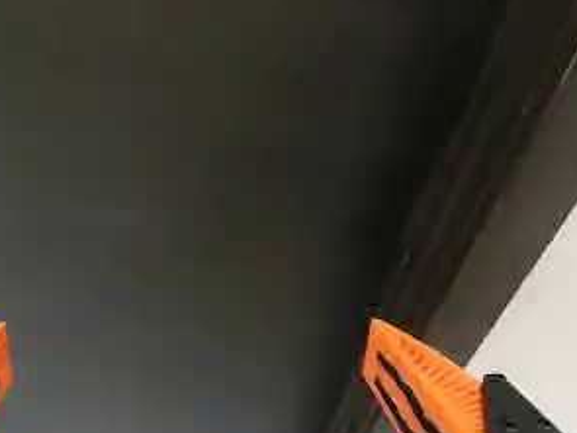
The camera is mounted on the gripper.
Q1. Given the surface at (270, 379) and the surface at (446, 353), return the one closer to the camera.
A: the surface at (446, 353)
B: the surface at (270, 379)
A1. A: the surface at (446, 353)

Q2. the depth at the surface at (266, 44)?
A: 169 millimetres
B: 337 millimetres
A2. B: 337 millimetres

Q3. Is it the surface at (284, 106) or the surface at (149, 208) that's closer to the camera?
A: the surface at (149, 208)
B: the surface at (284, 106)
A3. B: the surface at (284, 106)

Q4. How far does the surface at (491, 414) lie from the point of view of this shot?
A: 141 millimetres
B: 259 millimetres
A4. A: 141 millimetres

